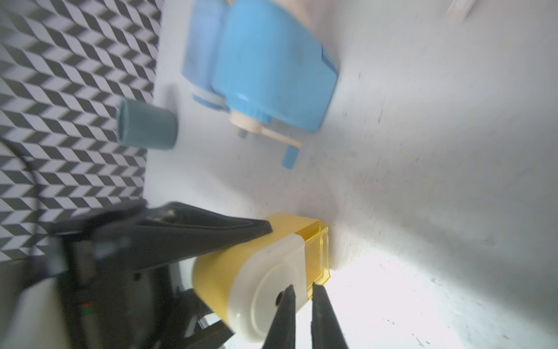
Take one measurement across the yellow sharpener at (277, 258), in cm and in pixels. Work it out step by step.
Real size ≈ 8.9 cm
Edge pixels: (215, 312), (321, 221)
Size in the image = √((321 - 215)² + (312 - 221)²) = 140 px
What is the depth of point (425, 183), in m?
0.12
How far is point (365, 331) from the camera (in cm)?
14.6
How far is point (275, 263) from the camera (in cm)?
11.0
